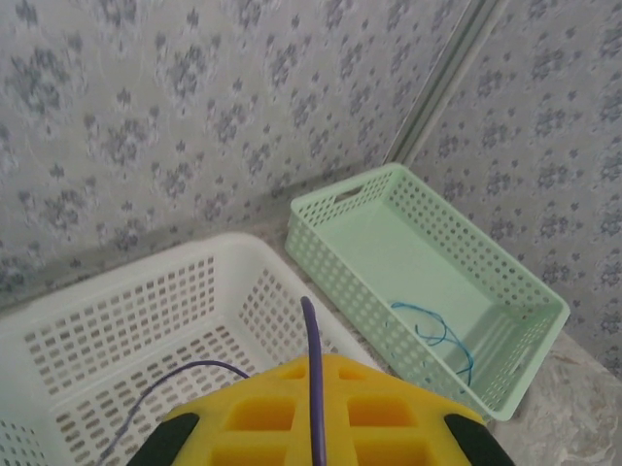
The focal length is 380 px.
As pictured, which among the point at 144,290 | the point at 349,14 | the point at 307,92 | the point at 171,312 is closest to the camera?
the point at 144,290

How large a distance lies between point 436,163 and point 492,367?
1.320 feet

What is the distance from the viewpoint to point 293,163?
56.9 centimetres

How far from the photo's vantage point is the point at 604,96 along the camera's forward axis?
53.9 cm

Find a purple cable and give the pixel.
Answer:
[311, 335]

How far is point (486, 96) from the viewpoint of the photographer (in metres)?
0.648

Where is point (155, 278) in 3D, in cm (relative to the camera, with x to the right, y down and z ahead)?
(-14.4, 4.0, 34.2)

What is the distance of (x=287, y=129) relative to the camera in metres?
0.501

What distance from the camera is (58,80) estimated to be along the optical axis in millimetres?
277

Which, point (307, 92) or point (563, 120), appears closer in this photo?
point (307, 92)

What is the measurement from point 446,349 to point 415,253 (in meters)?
0.167

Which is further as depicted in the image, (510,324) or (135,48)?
(510,324)

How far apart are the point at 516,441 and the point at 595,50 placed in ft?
1.750

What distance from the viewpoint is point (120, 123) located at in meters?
0.335

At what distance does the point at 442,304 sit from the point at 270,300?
0.955 feet

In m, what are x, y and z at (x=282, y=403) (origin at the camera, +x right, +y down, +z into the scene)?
(-0.006, 0.032, 0.070)

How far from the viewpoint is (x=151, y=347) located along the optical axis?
378mm

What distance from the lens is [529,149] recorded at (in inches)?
24.76

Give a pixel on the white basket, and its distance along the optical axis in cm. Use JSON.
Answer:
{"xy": [126, 312], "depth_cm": 33.8}
